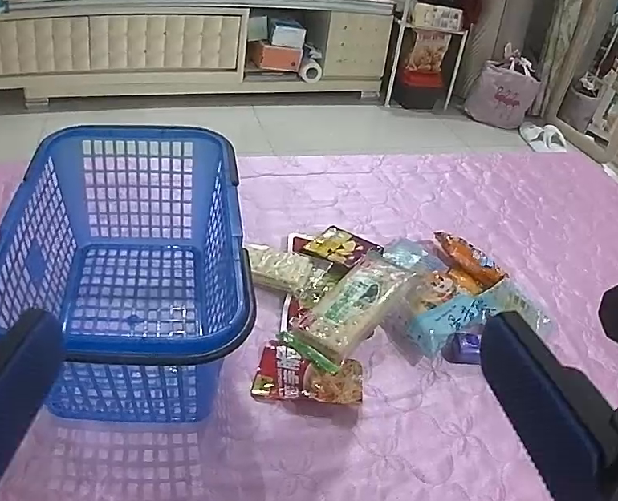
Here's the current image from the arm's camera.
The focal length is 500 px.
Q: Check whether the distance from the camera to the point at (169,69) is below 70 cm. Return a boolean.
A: False
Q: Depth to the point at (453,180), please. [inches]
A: Around 27.7 in
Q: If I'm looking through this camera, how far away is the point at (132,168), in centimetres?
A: Around 45.5 cm
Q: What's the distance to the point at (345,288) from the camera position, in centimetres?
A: Around 45.9 cm
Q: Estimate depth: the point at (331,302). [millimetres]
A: Around 451 mm
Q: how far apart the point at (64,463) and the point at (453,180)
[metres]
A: Around 0.614 m
